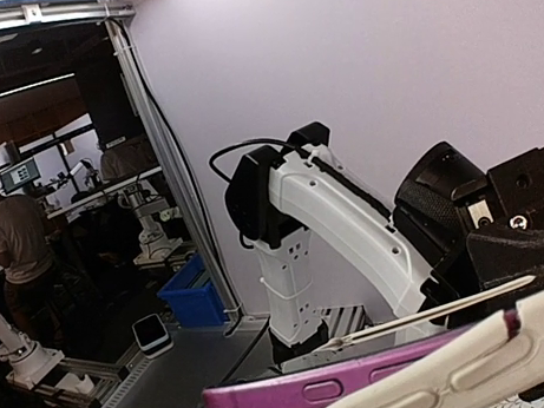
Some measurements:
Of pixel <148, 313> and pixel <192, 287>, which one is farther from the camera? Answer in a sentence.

Between pixel <192, 287> and pixel <148, 313>, the greater distance from the camera belongs to pixel <148, 313>.

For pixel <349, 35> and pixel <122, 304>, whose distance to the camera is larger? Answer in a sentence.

Out of pixel <349, 35> and pixel <122, 304>, the one further from the camera is pixel <122, 304>.

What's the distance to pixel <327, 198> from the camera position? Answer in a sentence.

The camera is separated from pixel <327, 198> by 0.329 m.

